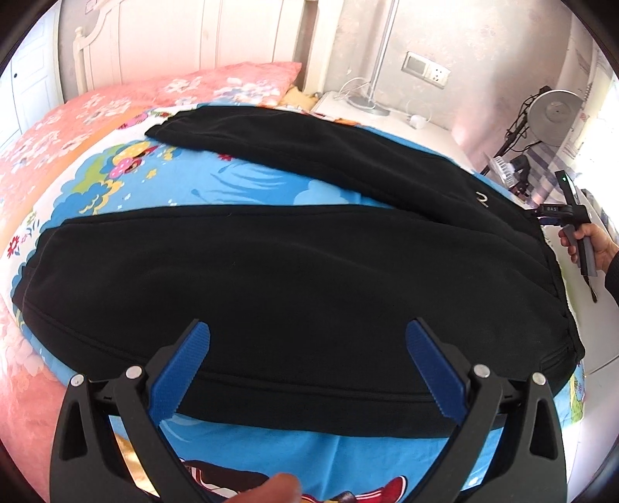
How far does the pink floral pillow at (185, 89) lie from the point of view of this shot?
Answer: approx. 0.510 m
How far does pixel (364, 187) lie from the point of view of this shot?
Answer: approx. 0.278 m
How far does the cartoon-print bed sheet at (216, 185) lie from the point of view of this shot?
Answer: approx. 0.269 m
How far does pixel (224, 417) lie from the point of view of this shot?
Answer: approx. 0.126 m
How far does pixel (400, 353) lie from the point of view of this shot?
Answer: approx. 0.166 m
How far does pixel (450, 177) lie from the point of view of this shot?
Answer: approx. 0.328 m
